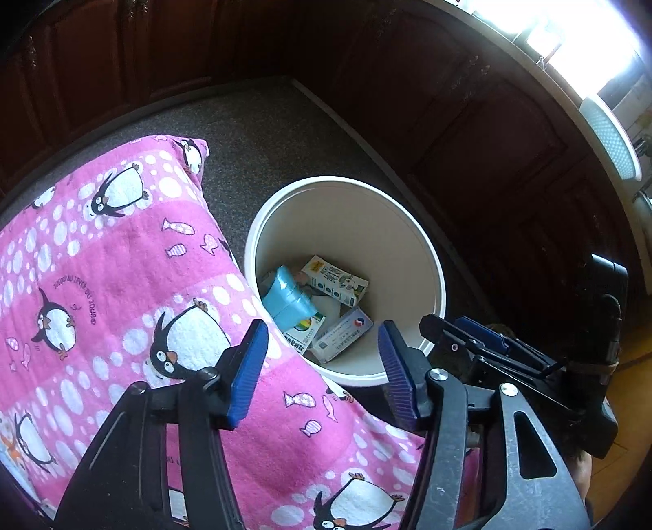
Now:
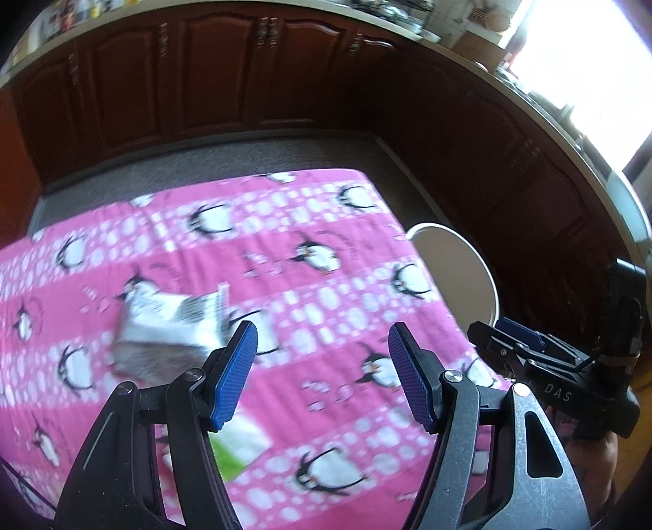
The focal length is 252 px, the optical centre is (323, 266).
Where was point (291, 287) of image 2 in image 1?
[38, 381]
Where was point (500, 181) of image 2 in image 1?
[441, 108]
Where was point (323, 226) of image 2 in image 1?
[63, 268]
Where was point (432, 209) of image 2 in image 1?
[363, 149]
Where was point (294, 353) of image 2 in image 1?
[64, 465]
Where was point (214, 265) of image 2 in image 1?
out of view
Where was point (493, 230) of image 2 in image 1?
[439, 166]
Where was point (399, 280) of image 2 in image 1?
[163, 350]
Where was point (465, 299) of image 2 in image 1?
[395, 277]
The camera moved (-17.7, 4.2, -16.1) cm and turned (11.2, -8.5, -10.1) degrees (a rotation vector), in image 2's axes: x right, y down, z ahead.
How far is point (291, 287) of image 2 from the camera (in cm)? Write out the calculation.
In image 1: (38, 381)
Lens distortion: too large to triangulate
Estimated depth ≈ 24.9 cm
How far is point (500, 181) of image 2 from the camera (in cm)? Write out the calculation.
In image 1: (441, 108)
Lens distortion: too large to triangulate
Estimated depth ≈ 84.7 cm
